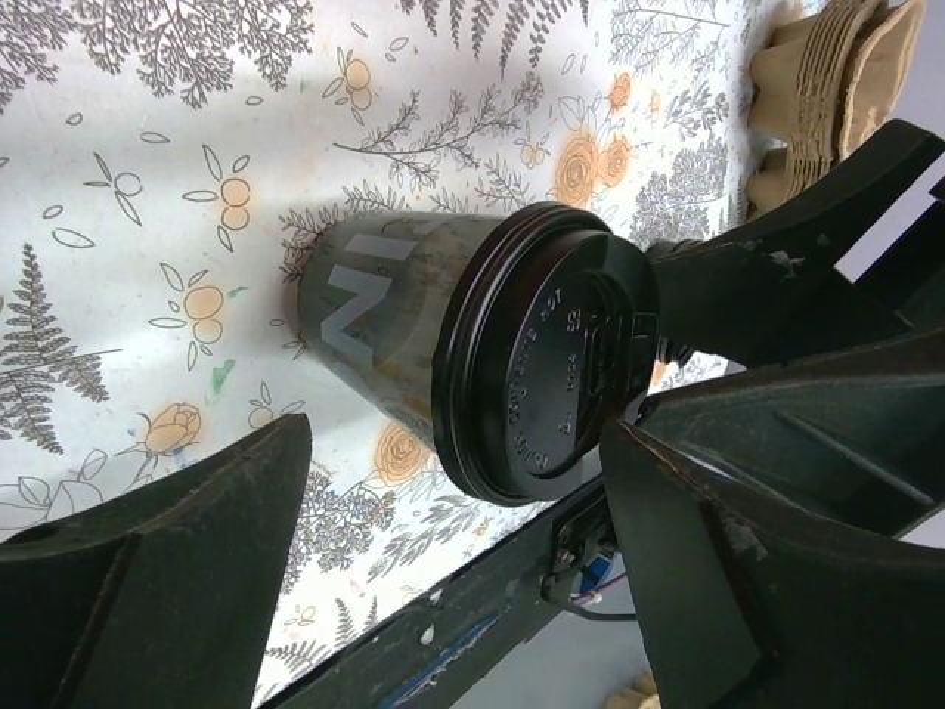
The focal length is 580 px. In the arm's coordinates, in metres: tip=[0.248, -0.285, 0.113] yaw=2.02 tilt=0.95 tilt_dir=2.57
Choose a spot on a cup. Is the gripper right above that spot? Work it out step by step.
Cup: pixel (499, 336)
Spot straight below the gripper: (455, 429)
Error right in the picture ≈ 0.006 m
Error up in the picture ≈ 0.027 m
Picture right, in the arm's axes = (cos(yaw), sin(yaw)) = (cos(2.02), sin(2.02)) = (-0.434, 0.901)
Picture up, in the arm's axes = (-sin(yaw), cos(yaw)) = (-0.901, -0.434)
Move = error right * picture right + error up * picture up = 0.006 * (-0.434, 0.901) + 0.027 * (-0.901, -0.434) = (-0.027, -0.006) m
Goal = tip + move = (0.248, -0.285) + (-0.027, -0.006) = (0.221, -0.291) m
Distance to move = sqrt((-0.027)^2 + (-0.006)^2) = 0.028 m
Lined up (within 0.02 m)? 0.028 >= 0.02, so no
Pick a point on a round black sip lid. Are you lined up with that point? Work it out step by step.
Round black sip lid: pixel (547, 347)
Spot straight below the gripper: (455, 429)
Error right in the picture ≈ 0.020 m
Error up in the picture ≈ 0.020 m
Picture right, in the arm's axes = (cos(yaw), sin(yaw)) = (cos(2.02), sin(2.02)) = (-0.434, 0.901)
Picture up, in the arm's axes = (-sin(yaw), cos(yaw)) = (-0.901, -0.434)
Move = error right * picture right + error up * picture up = 0.020 * (-0.434, 0.901) + 0.020 * (-0.901, -0.434) = (-0.027, 0.009) m
Goal = tip + move = (0.248, -0.285) + (-0.027, 0.009) = (0.221, -0.276) m
Distance to move = sqrt((-0.027)^2 + 0.009^2) = 0.028 m
Lined up (within 0.02 m)? 0.028 >= 0.02, so no
